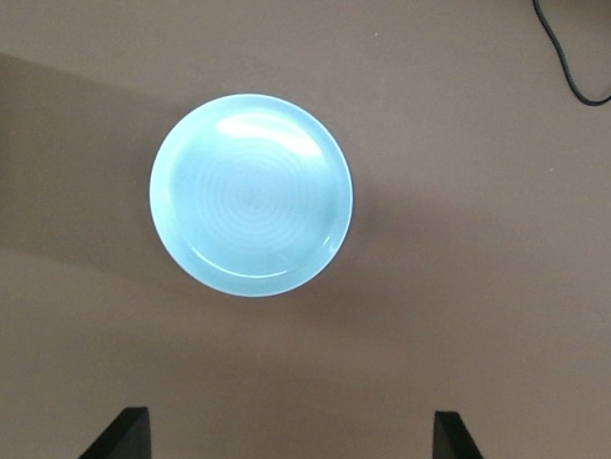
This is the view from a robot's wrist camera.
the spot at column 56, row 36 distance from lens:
17 in
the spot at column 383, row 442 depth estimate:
20 in
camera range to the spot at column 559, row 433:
20 in
